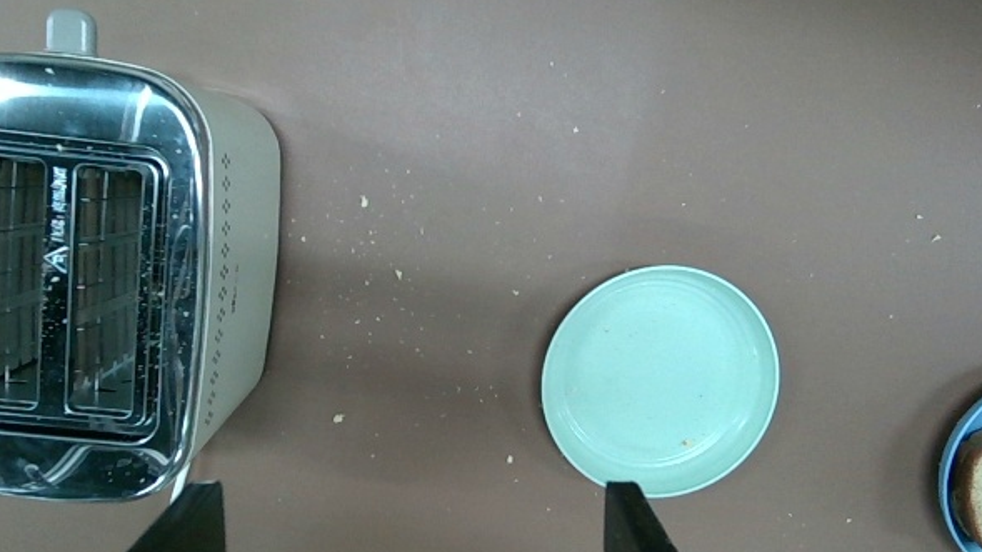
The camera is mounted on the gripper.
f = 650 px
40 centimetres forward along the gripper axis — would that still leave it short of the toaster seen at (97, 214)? no
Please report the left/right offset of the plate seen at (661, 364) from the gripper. right 18.2 centimetres
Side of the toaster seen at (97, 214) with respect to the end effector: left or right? left
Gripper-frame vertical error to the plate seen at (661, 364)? down 6.7 centimetres
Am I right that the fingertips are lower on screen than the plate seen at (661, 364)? yes
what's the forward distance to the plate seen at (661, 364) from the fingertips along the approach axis approximately 37.7 centimetres
